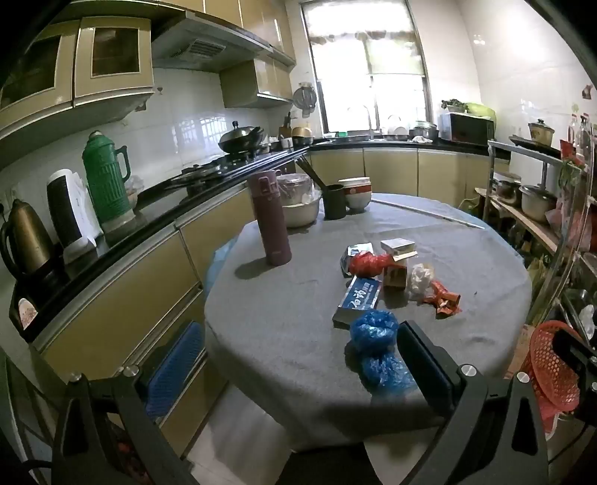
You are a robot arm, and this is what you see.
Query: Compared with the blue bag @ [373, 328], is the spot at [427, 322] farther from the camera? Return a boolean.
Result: True
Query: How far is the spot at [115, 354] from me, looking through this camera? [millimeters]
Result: 405 mm
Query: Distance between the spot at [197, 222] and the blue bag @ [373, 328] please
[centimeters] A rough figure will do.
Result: 64 cm
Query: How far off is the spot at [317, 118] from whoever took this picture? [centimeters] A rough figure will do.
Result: 205 cm
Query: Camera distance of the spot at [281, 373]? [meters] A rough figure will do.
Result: 0.30 m
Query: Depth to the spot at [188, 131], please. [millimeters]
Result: 1227 mm
